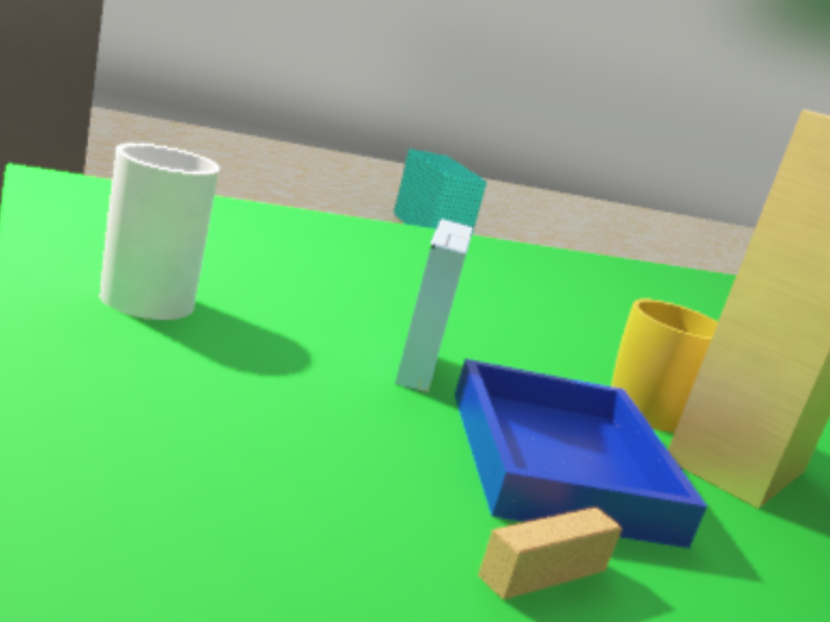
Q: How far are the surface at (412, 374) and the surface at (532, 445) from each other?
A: 7.5 cm
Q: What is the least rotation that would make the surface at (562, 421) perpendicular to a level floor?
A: 89 degrees
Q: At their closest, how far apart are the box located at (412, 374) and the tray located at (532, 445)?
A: 1.4 cm
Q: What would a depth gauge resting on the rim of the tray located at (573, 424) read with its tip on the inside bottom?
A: 1.6 cm
